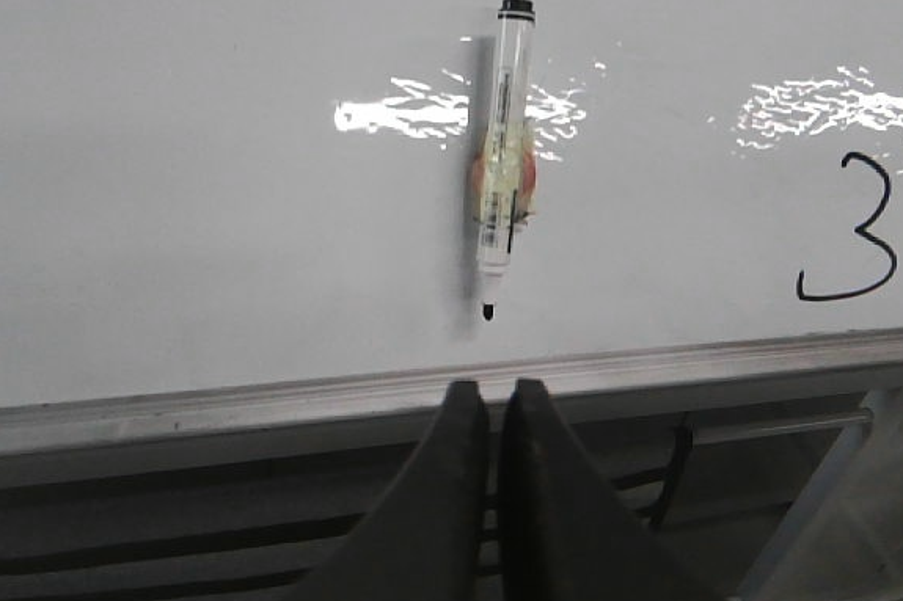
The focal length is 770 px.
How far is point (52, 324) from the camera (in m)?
0.301
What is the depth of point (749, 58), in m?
0.368
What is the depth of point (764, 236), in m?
0.383
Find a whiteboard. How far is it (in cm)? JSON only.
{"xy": [241, 58], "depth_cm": 30.8}
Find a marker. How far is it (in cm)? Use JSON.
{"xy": [506, 138], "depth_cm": 31.7}
